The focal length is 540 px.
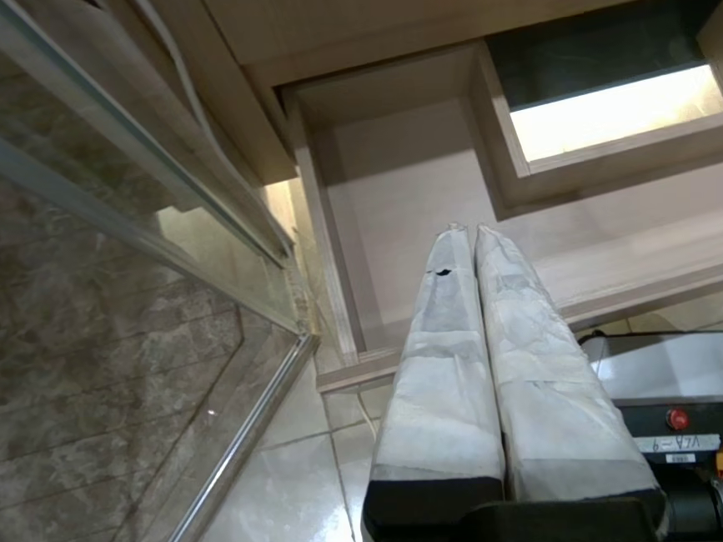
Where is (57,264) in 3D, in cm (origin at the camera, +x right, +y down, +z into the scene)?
(-58.5, -1.2, 110.8)

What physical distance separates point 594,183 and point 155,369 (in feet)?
2.70

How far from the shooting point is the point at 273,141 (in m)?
0.76

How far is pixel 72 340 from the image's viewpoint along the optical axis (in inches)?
41.78

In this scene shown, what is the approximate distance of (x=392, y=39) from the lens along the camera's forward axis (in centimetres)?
62.4

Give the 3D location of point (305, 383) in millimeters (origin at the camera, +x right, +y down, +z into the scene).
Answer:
(-99, 206, 996)

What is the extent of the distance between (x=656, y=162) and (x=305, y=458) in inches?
29.72

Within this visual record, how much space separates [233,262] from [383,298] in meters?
0.21

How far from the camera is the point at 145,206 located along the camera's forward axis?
502mm

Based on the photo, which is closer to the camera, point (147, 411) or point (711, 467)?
point (711, 467)

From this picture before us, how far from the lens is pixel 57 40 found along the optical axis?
1.387 ft

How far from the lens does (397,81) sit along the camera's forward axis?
2.420ft

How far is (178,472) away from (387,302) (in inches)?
20.11

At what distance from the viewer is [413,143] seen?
2.658 feet

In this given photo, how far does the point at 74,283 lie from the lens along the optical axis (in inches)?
43.02

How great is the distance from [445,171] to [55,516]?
0.89 m

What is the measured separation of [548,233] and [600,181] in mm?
109

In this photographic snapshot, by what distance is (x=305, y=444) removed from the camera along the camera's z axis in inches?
38.18

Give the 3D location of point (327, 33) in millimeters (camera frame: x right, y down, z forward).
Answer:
(-36, -257, 585)

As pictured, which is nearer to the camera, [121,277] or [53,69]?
[53,69]

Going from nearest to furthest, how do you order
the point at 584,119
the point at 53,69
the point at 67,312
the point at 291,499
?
the point at 53,69, the point at 584,119, the point at 291,499, the point at 67,312

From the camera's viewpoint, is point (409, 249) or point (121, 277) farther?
point (121, 277)

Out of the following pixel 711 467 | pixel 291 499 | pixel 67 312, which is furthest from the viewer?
pixel 67 312
